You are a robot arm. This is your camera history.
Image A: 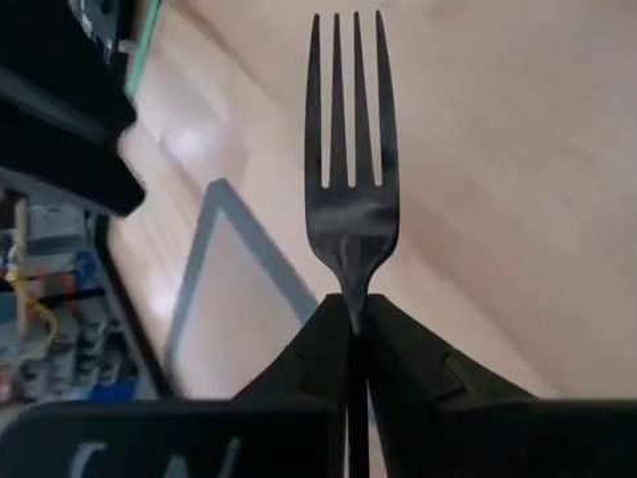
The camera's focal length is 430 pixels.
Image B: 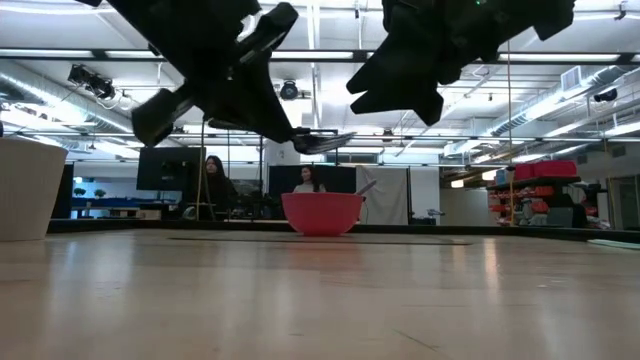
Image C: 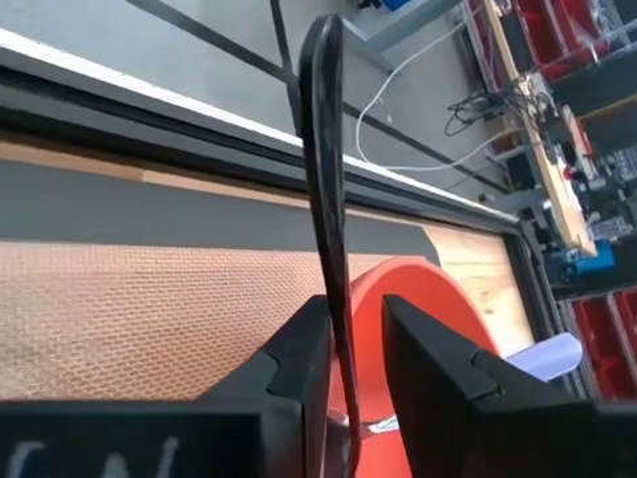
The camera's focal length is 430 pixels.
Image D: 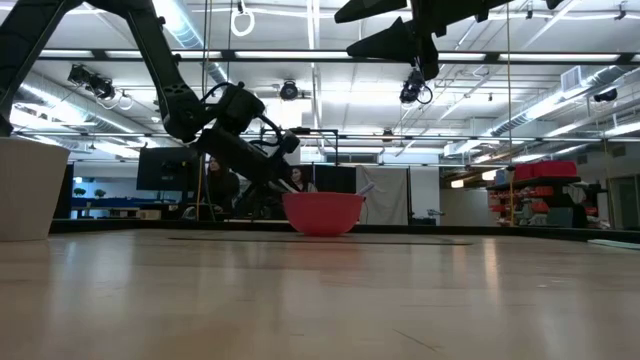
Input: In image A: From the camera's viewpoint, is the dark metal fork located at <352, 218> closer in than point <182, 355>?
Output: yes
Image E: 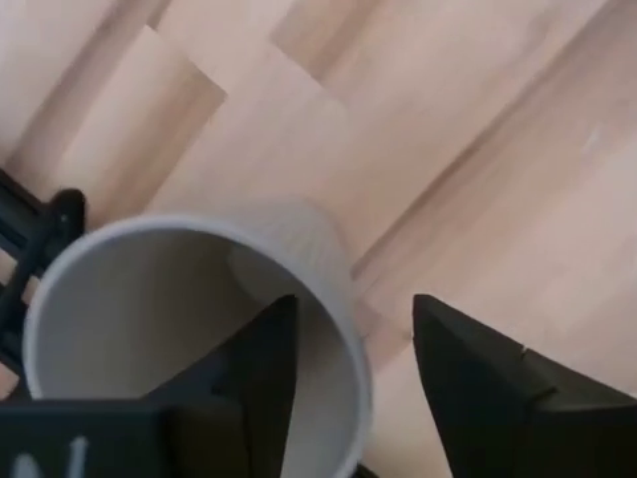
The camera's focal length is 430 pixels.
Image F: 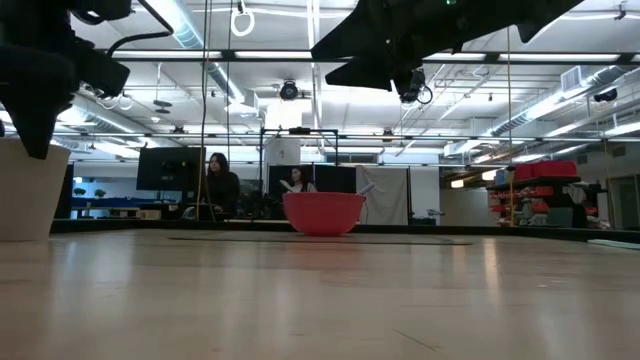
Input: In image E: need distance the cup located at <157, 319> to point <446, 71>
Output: distance from the cup located at <157, 319> to point <446, 71> is roughly 15.0 centimeters
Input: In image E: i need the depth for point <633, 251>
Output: Relative to the camera, point <633, 251> sits at a depth of 18.7 centimeters.
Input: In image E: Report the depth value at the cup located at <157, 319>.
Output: The range from the camera to the cup located at <157, 319> is 15.4 centimeters.
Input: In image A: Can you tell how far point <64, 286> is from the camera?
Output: The distance from the camera to point <64, 286> comes out to 293.3 centimeters.
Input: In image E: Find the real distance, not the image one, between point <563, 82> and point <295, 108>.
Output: A string stretched from point <563, 82> to point <295, 108> would measure 11.0 centimeters.
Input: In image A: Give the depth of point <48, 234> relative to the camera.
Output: Relative to the camera, point <48, 234> sits at a depth of 256.4 centimeters.
